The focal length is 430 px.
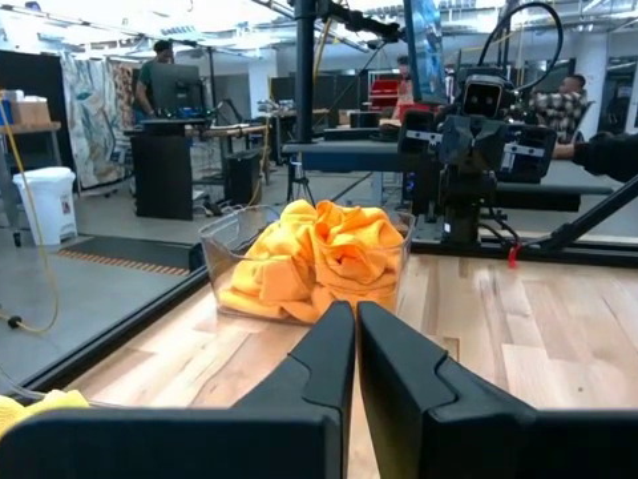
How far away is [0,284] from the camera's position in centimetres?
282.5

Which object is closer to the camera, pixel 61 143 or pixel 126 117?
pixel 61 143

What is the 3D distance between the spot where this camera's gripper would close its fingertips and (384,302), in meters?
0.387

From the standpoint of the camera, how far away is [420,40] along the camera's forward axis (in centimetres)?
103.1

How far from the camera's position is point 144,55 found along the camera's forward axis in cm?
547.4

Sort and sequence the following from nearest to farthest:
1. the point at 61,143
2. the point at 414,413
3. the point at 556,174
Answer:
the point at 414,413
the point at 556,174
the point at 61,143

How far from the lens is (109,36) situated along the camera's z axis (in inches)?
213.20

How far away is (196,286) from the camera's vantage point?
61.6 cm

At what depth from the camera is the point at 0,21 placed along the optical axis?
4.815 m

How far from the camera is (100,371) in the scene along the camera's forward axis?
16.90 inches

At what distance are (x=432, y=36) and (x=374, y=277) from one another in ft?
2.904

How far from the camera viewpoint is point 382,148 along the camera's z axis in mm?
1098

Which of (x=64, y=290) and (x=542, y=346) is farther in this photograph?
(x=64, y=290)

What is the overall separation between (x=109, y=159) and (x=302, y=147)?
520.6cm

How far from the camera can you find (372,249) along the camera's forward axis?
46.5cm

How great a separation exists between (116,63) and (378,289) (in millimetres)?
6096

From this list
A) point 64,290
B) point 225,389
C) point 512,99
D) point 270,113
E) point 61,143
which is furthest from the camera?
point 270,113

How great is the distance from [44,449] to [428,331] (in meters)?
0.487

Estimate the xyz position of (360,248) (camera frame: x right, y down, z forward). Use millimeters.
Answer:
(44, 9, 460)

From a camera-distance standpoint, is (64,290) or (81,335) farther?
(64,290)

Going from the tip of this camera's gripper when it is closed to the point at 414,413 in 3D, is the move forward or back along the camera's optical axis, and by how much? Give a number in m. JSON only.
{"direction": "back", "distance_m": 0.047}

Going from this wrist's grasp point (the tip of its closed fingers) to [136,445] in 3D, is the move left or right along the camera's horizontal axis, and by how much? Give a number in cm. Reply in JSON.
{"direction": "left", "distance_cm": 2.4}

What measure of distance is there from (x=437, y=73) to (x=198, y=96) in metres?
3.830

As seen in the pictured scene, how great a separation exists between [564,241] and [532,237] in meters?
0.070

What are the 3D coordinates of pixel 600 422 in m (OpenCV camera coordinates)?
(0.023, 0.015, 0.035)

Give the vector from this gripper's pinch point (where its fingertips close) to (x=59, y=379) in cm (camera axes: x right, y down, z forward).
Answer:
(-25.5, 11.3, 29.2)

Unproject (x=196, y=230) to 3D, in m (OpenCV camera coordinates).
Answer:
(-1.125, -0.078, 3.936)
